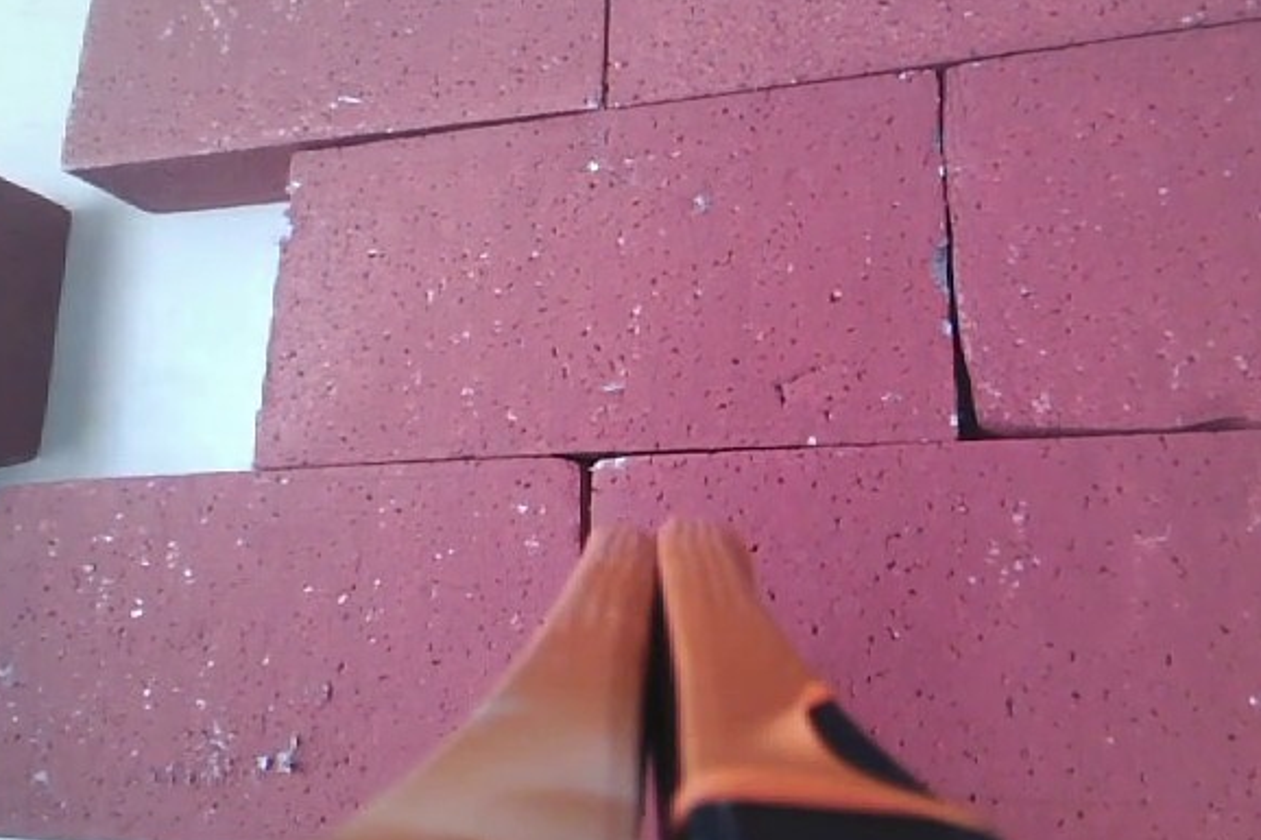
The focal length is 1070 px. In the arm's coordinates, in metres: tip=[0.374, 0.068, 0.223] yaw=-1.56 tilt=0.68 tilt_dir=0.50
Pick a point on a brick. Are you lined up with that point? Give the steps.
Brick: at (1098, 636)
Spot straight below the gripper: (895, 585)
Error right in the picture ≈ 0.051 m
Error up in the picture ≈ -0.011 m
Picture right, in the arm's axes = (cos(yaw), sin(yaw)) = (cos(-1.56), sin(-1.56)) = (0.011, -1.000)
Picture up, in the arm's axes = (-sin(yaw), cos(yaw)) = (1.000, 0.011)
Move = error right · picture right + error up · picture up = 0.051 · (0.011, -1.000) + (-0.011) · (1.000, 0.011) = (-0.010, -0.051) m
Goal = tip + move = (0.374, 0.068) + (-0.010, -0.051) = (0.364, 0.017) m
Distance to move = √((-0.010)² + (-0.051)²) = 0.052 m
Lined up (within 0.02 m)? 0.052 ≥ 0.02, so no
